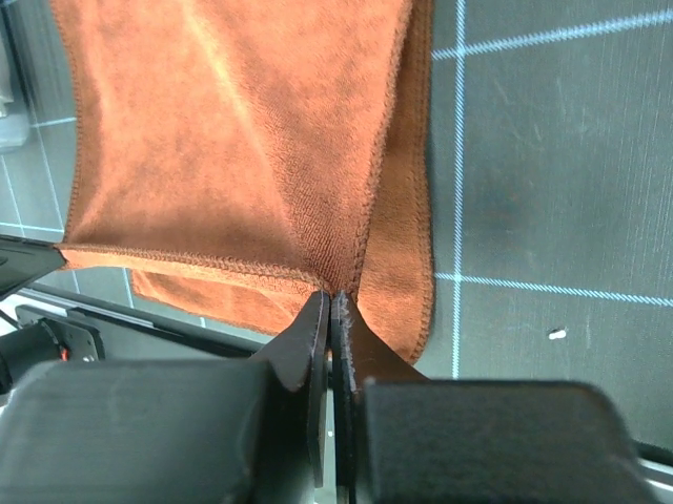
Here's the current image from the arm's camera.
The spot at pixel (x=277, y=16) lies at roughly 22.5 cm from the camera.
The depth gap between the spot at pixel (x=541, y=308) and the farther spot at pixel (x=14, y=357) is 24.8 cm.
The scene depth at the spot at pixel (x=188, y=222) is 28.5 cm.
The spot at pixel (x=430, y=340) sits 23.2 cm from the camera.
